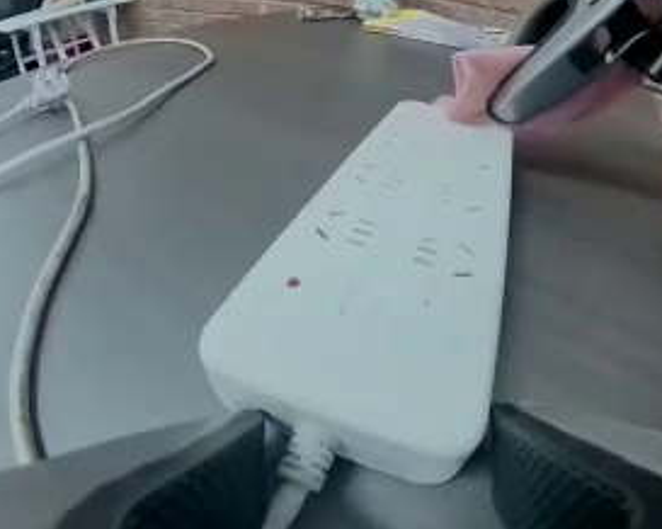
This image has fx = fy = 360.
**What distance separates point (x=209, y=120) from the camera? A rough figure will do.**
about 29 centimetres

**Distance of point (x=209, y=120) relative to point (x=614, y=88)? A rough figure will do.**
about 31 centimetres

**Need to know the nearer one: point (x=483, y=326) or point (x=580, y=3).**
point (x=483, y=326)

